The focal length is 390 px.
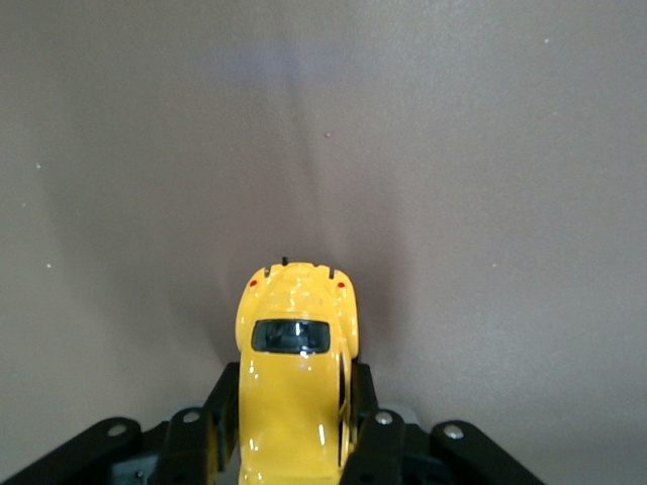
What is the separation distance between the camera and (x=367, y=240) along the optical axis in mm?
154

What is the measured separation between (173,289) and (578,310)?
162mm

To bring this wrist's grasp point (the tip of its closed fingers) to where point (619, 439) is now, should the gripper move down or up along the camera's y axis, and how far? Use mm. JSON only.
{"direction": "down", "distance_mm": 19}

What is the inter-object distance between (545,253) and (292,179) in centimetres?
10.1

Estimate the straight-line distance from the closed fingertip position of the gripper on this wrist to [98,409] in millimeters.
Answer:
92

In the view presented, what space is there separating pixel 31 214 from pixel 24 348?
0.197ft

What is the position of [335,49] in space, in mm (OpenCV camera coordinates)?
(3, -73, 145)

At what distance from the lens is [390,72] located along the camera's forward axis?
5.70 inches

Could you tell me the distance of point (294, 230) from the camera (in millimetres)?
155

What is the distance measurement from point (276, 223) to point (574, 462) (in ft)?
0.511

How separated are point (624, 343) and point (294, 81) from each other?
0.163 m

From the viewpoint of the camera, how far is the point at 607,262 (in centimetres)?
14.8

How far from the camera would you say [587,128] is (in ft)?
0.466

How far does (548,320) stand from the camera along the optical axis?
152mm

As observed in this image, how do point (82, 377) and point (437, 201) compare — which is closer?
point (437, 201)

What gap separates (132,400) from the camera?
0.171m

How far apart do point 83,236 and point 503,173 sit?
17.1 cm

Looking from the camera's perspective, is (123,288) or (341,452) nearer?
(341,452)

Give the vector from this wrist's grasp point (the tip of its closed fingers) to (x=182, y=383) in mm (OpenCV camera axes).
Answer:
(-51, 0, 4)

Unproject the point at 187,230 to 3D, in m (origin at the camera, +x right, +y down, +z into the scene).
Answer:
(-0.056, -0.005, 0.159)

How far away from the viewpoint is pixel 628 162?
5.60 inches

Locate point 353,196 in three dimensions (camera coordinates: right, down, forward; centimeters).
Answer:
(1.1, -1.8, 15.2)

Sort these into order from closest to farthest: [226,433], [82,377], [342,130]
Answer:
[226,433] → [342,130] → [82,377]

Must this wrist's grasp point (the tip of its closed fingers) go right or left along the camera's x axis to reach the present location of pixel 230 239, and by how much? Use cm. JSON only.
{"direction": "left", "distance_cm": 2.7}

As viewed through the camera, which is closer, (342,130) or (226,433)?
(226,433)

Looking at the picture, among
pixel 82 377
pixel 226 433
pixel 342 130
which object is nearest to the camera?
pixel 226 433

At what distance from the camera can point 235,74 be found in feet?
0.490
